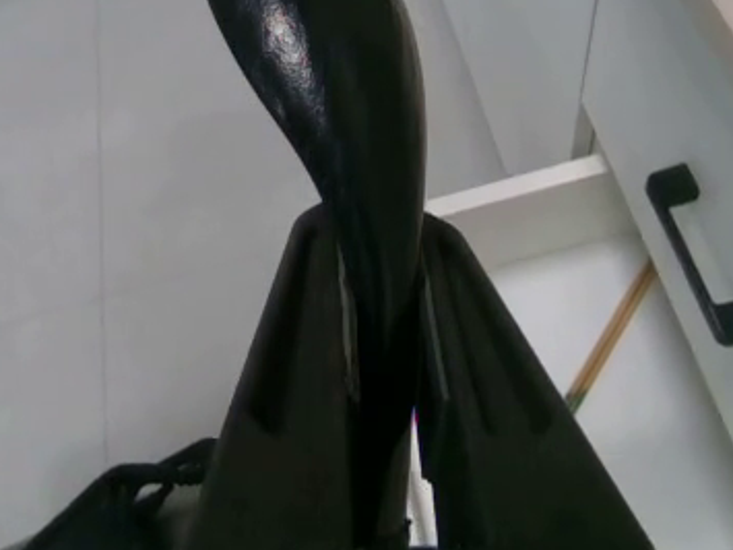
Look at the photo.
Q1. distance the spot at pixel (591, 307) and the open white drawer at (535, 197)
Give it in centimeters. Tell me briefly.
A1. About 15.5 centimetres apart.

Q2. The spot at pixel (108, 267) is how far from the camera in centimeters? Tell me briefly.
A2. Maybe 124.7 centimetres.

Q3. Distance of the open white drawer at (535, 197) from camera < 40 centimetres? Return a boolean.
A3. false

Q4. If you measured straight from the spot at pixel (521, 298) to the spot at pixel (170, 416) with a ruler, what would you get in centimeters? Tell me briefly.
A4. Just about 68.1 centimetres.

